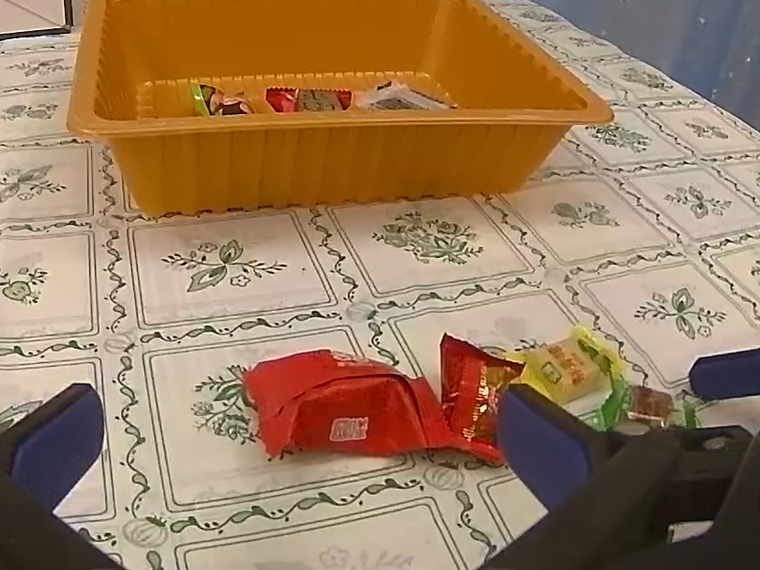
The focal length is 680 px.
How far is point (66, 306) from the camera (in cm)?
27.8
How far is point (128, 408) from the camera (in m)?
0.236
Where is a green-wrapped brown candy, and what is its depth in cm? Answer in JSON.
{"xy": [646, 404], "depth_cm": 23.0}
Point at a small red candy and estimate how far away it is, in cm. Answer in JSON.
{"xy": [475, 380], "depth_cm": 23.4}
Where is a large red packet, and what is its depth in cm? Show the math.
Location: (345, 408)
Edges: (253, 404), (438, 402)
Size in pixels = √((438 - 253)² + (404 - 402)²) = 185 px
Physical size ≈ 6.3 cm
Depth = focal length × physical size / size in pixels = 680 × 6.3 / 185 = 23.2 cm
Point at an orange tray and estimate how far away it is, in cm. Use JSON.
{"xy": [319, 170], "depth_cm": 33.2}
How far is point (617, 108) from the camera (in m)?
0.497
